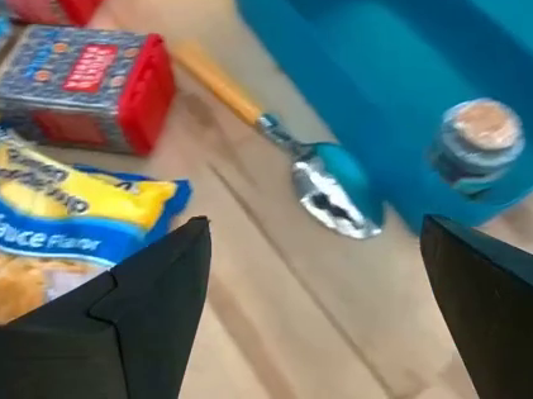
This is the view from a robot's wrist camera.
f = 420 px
Prompt: What's the depth to the red-ended box near (87, 84)?
Response: ~0.226 m.

Prompt: In the picture from the camera on the wrist, what's the up/down difference between the red-ended box near (87, 84) and the gripper's direction line?
Response: 0.020 m up.

Prompt: To center the gripper on the blue pasta pouch near (37, 228), go left or right?
Response: Left.

Prompt: Along the tool's pointing axis, how far past the tip is the blue pasta pouch near (37, 228)?
Response: ~0.075 m.

Prompt: left or right of the jaws: the red-ended box near (87, 84)
Response: Left.

